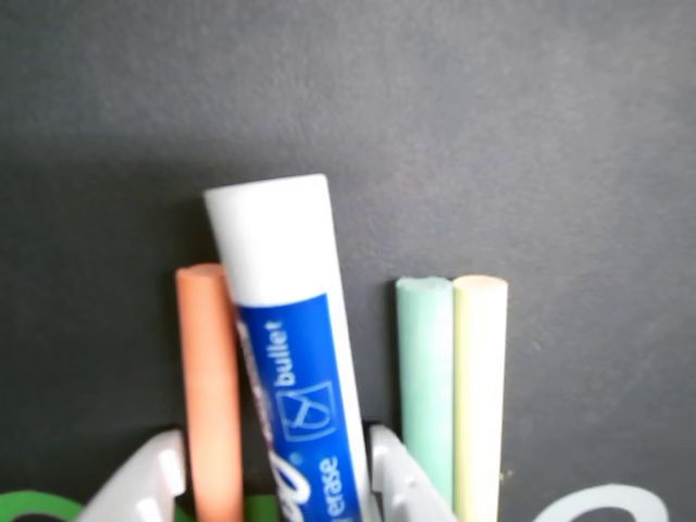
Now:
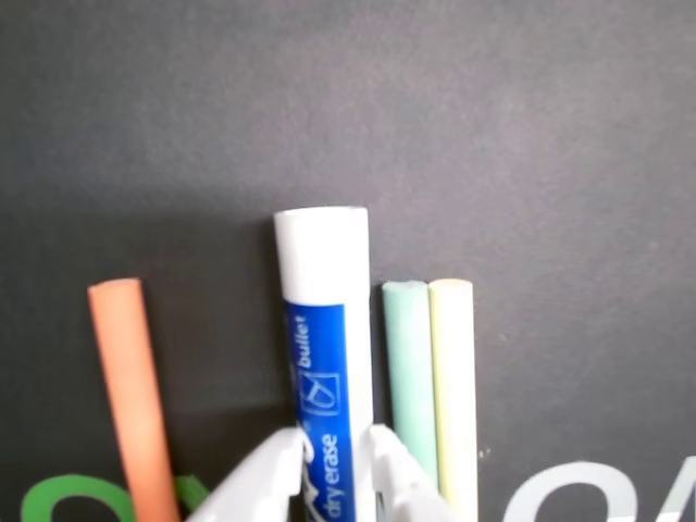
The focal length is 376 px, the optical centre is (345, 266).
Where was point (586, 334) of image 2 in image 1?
[633, 343]
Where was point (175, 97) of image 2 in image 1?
[136, 35]
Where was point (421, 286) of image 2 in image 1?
[444, 284]
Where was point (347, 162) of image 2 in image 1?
[356, 126]
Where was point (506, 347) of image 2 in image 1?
[539, 357]
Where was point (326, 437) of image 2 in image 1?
[325, 463]
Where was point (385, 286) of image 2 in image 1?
[399, 283]
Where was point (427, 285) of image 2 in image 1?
[452, 283]
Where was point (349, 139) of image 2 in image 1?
[360, 96]
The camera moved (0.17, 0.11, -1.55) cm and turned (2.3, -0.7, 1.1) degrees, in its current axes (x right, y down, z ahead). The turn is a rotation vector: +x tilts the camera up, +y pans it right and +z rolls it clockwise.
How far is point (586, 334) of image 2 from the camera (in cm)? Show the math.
Match in image 1: (633, 343)
Lens distortion: small
Corrected for the turn = (633, 343) rotated by (-2.3, 0.7, -1.1) degrees = (645, 354)
Disparity in x = 645 - 586 = 59 px
Pixels from centre = 645 - 345 = 300 px
Depth = (focal length * move right - pixels from centre * move ahead) / disparity = (376 * 0.17 - 300 * (-1.55)) / 59 = (63.92 - (-465)) / 59 = 528.92 / 59 = 9.0 cm
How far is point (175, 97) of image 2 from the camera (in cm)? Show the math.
Match in image 1: (136, 35)
Lens distortion: small
Corrected for the turn = (136, 35) rotated by (-2.3, 0.7, -1.1) degrees = (143, 61)
Disparity in y = 61 - 97 = -36 px
Pixels from centre = 61 - 266 = -205 px
Depth = (focal length * move down - pixels from centre * move ahead) / disparity = (376 * 0.11 - (-205) * (-1.55)) / (-36) = (41.36 - 317.75) / (-36) = -276.39 / (-36) = 7.7 cm
